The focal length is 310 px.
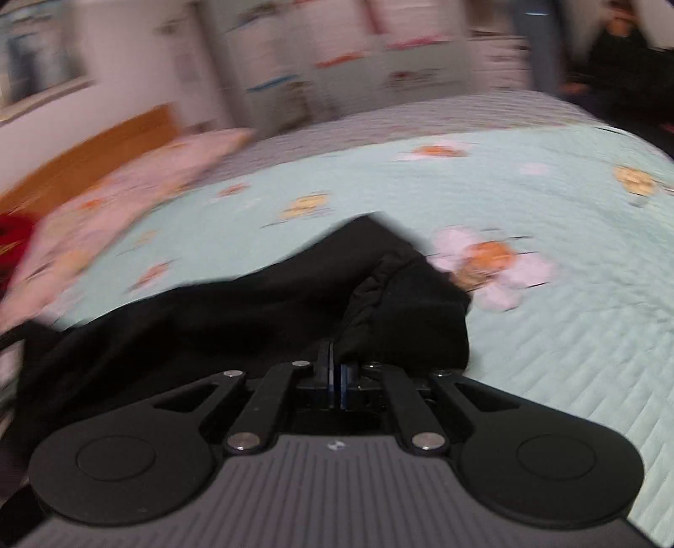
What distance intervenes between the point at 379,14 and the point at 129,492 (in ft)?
8.944

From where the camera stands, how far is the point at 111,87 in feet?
4.980

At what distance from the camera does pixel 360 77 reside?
7.199 feet

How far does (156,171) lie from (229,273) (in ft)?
4.056

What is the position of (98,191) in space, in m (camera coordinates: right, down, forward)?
(-1.110, -0.384, 1.117)

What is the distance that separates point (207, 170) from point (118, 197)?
20.81 inches

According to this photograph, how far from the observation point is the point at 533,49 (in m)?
2.036

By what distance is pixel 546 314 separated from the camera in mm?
217

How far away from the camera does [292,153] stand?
109.2 centimetres

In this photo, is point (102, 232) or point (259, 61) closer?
point (102, 232)

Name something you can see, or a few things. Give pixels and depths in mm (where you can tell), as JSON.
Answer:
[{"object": "black garment", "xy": [253, 316]}, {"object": "bedspread", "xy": [569, 337], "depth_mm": 190}]

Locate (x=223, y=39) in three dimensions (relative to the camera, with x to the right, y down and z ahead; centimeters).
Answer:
(-105.9, -219.7, 220.3)

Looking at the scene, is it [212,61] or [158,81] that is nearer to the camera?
[158,81]

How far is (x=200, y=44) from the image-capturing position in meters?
2.233

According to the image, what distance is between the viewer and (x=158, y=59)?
1.853m

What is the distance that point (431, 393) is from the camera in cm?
8.6

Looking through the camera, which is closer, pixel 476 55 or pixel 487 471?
pixel 487 471

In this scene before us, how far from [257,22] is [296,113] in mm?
979
